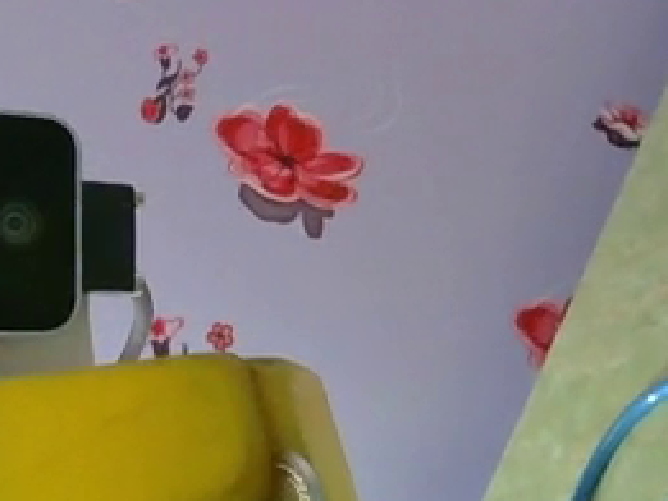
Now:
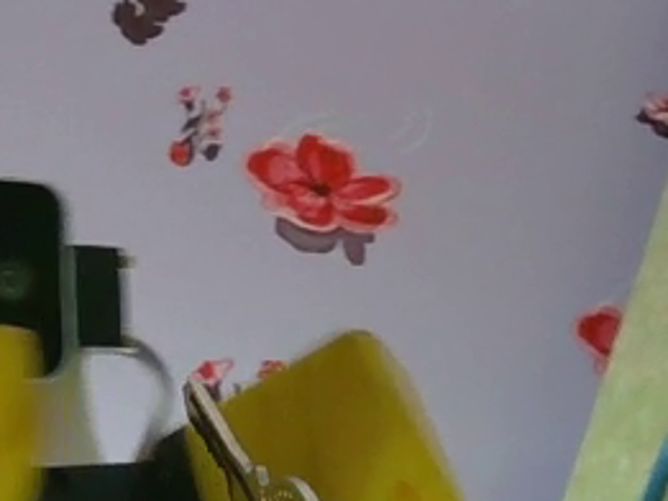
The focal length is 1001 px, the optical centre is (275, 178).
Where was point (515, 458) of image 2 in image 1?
[445, 438]
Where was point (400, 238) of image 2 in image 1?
[358, 216]
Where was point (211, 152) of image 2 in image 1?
[182, 112]
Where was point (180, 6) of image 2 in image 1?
out of view
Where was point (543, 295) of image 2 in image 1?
[488, 285]
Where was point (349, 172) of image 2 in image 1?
[316, 147]
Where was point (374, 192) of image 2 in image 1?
[338, 169]
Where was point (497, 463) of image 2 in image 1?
[428, 441]
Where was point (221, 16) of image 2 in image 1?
out of view
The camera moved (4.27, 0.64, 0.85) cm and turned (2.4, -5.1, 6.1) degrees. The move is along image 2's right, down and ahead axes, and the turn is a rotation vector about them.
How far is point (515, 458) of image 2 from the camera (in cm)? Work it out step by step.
Same point in image 1: (445, 438)
Lens distortion: small
Without the rotation = (445, 438) rotated by (-2.4, 5.1, -6.1) degrees = (571, 464)
Disparity in x = 571 - 515 = 56 px
Pixels from centre = 571 - 275 = 296 px
Depth = (focal length · move right - pixels from centre · move ahead) / disparity = (1001 · 4.27 - 296 · 0.85) / 56 = (4274.27 - 251.6) / 56 = 4022.67 / 56 = 71.8 cm
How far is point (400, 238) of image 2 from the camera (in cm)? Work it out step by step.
Same point in image 1: (358, 216)
Lens distortion: small
Without the rotation = (358, 216) rotated by (-2.4, 5.1, -6.1) degrees = (455, 245)
Disparity in x = 455 - 400 = 55 px
Pixels from centre = 455 - 275 = 180 px
Depth = (focal length · move right - pixels from centre · move ahead) / disparity = (1001 · 4.27 - 180 · 0.85) / 55 = (4274.27 - 153) / 55 = 4121.27 / 55 = 74.9 cm
